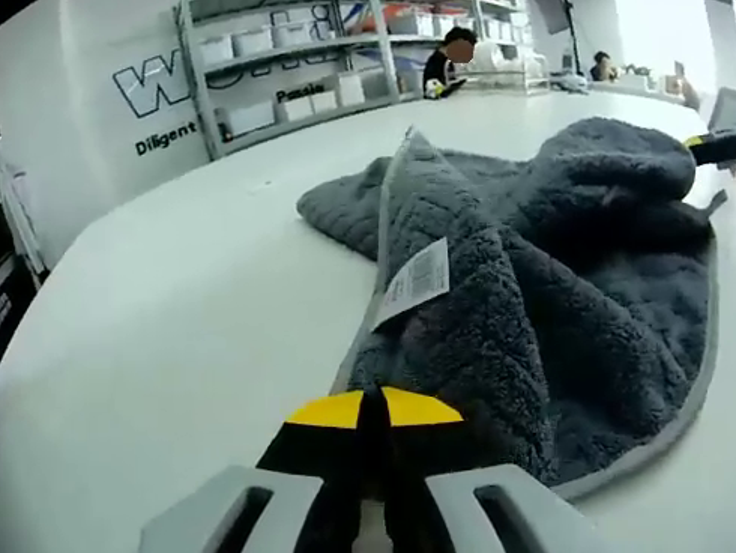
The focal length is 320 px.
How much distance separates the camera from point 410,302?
5.23 inches

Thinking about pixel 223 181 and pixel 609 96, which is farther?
pixel 609 96

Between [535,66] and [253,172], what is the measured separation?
120.5cm

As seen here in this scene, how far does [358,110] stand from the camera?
2.391 m

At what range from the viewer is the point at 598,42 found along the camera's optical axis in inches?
120.32

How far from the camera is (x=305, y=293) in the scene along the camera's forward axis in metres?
0.201

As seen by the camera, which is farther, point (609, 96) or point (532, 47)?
point (532, 47)

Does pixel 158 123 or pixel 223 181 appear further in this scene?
pixel 158 123

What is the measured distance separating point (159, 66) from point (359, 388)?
2.732m

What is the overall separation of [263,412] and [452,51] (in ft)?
7.563

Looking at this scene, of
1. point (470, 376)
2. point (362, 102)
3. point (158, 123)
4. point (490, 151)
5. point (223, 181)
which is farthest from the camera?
point (362, 102)

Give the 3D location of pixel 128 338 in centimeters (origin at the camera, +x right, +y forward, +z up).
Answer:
(-18.4, 19.2, -5.2)

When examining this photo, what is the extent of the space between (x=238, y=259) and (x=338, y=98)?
252.3 centimetres

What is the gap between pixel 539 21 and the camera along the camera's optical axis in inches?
132.23

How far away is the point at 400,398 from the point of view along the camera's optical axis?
3.87 inches

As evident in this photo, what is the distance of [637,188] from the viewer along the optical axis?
11.9 centimetres

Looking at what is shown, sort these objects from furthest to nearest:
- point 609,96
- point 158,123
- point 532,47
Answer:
point 532,47
point 158,123
point 609,96

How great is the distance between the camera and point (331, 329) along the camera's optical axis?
0.557 feet

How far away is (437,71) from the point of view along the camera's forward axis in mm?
1726

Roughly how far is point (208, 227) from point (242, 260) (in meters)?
0.135

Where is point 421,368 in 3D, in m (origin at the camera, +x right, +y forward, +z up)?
(0.019, 0.113, -0.034)

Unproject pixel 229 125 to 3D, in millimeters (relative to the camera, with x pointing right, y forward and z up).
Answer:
(-1002, 1939, 1059)

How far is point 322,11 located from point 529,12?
12.491 feet
